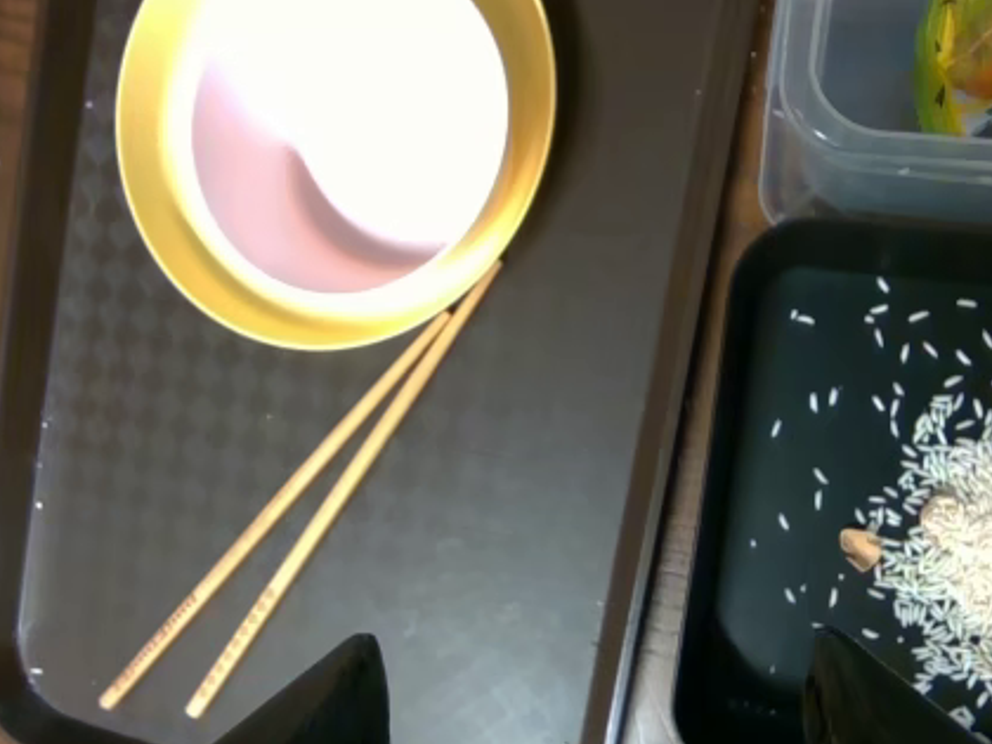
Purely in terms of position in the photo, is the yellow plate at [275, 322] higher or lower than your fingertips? higher
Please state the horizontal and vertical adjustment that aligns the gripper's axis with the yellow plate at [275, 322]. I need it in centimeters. 12.4 cm left, 2.1 cm down
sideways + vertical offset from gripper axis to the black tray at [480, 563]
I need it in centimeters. 4.2 cm left, 11.2 cm down
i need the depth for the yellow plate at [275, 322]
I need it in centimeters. 30.5 cm
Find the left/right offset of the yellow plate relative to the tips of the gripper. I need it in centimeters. 12.4 cm left
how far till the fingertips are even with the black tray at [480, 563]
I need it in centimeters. 18.6 cm
